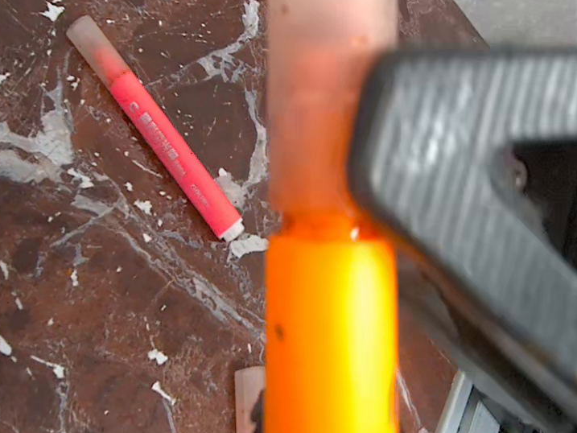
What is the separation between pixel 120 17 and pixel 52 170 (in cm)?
10.0

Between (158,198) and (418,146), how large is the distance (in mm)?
246

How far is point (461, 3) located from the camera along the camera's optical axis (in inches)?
24.79

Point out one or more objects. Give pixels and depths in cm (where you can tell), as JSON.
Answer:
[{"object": "translucent pinkish pen cap", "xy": [328, 26]}, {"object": "orange pen", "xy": [330, 385]}, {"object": "capped red-pink pen", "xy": [157, 135], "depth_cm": 28.6}]

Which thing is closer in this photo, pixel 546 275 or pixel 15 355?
pixel 546 275

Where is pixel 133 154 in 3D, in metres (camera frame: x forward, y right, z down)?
(0.288, -0.079, -0.033)

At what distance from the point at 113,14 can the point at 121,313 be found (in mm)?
158

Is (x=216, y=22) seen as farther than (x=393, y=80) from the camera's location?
Yes

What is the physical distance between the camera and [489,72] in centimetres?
5.6

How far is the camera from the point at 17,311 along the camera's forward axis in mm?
237

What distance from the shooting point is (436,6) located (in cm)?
52.9

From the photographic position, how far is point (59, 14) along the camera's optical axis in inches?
11.44

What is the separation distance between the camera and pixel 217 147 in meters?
0.318

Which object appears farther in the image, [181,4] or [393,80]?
[181,4]

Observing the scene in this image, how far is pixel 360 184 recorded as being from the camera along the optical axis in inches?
2.13

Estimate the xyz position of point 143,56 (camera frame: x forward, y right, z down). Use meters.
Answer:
(0.310, -0.082, -0.088)

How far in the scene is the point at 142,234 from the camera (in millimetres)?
276
